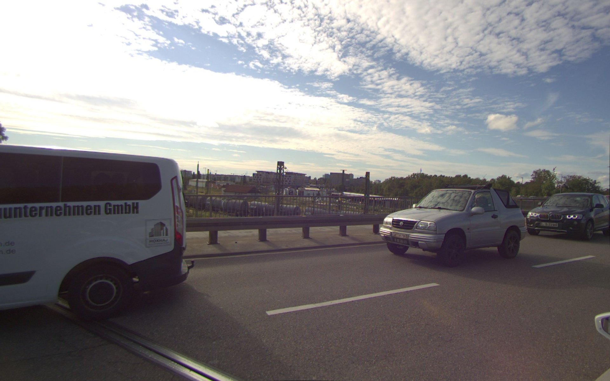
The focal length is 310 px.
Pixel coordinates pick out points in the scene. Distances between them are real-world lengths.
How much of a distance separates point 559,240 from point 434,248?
21.7 feet

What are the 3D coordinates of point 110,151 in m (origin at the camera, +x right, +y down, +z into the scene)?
(-2.38, -0.48, 3.78)

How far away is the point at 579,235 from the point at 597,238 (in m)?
0.48

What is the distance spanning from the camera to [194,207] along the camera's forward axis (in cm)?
435

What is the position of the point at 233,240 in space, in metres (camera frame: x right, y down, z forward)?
(-1.92, 1.19, 8.16)

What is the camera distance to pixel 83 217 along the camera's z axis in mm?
3503

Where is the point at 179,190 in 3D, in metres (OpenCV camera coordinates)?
(-1.68, -0.03, 4.10)

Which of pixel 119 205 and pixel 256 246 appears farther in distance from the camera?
pixel 256 246

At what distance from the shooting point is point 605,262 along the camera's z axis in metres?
7.09

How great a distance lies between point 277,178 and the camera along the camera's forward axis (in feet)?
75.8

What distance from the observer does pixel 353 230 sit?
1037 cm

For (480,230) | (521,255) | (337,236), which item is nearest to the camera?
(480,230)

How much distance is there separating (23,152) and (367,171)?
1418 inches

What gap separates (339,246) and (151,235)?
17.7ft

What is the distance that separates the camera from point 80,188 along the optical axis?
3.48 metres

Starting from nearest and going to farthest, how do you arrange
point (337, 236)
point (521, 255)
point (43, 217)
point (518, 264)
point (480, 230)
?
point (43, 217) < point (518, 264) < point (480, 230) < point (521, 255) < point (337, 236)

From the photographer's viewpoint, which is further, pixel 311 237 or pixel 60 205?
pixel 311 237

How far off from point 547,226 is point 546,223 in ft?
1.02

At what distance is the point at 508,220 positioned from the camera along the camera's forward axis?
761cm

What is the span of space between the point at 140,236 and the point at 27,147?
146 centimetres

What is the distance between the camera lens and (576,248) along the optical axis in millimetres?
8677

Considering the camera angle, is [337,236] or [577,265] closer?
[577,265]

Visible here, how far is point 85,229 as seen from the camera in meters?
3.51
